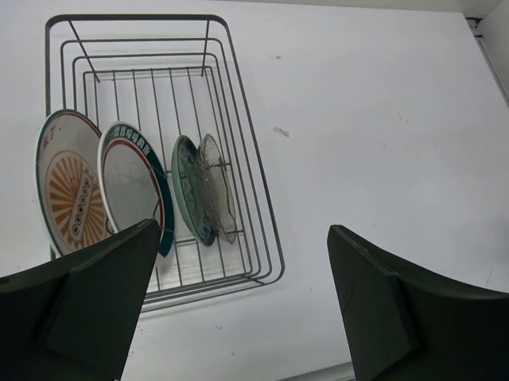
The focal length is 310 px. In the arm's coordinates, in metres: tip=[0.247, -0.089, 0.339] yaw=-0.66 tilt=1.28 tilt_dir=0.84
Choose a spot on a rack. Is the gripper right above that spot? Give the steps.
Rack: at (135, 17)
Spot straight below the gripper: (202, 289)
Offset right in the image ~ -0.128 m
Offset up in the image ~ 0.362 m
Image right, in the arm's axes = (cos(yaw), sin(yaw)) = (cos(-0.66), sin(-0.66)) = (0.790, -0.613)
Image up, in the arm's axes = (-sin(yaw), cos(yaw)) = (0.613, 0.790)
Move = offset right * image right + offset up * image up = -0.128 * (0.790, -0.613) + 0.362 * (0.613, 0.790) = (0.121, 0.364) m
Goal = tip + move = (0.247, -0.089) + (0.121, 0.364) = (0.368, 0.275) m
Distance to move = sqrt(0.121**2 + 0.364**2) = 0.384 m
Lined up (within 0.02 m)? 0.384 >= 0.02, so no
